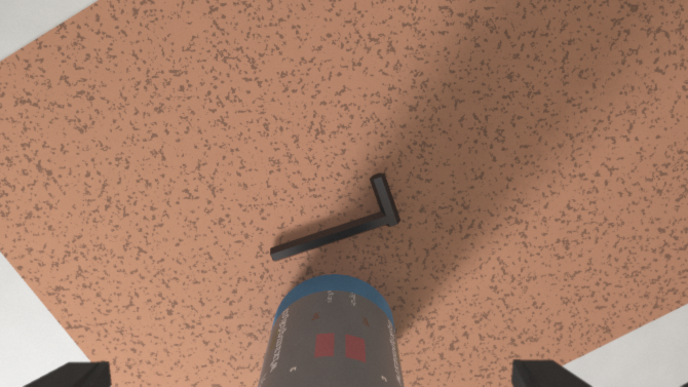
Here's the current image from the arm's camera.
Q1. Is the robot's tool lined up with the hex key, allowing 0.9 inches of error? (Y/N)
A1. Y

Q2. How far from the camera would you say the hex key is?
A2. Its depth is about 8.9 inches.

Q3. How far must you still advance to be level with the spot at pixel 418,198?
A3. Something like 4.7 inches.

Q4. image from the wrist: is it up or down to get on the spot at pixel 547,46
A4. Up from the camera's view.

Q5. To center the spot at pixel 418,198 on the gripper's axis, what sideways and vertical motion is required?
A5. 1.5 inches right and 0.1 inches up, roughly.

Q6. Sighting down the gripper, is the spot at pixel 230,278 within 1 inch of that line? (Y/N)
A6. N

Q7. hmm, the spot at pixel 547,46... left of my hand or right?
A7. Hmm, right.

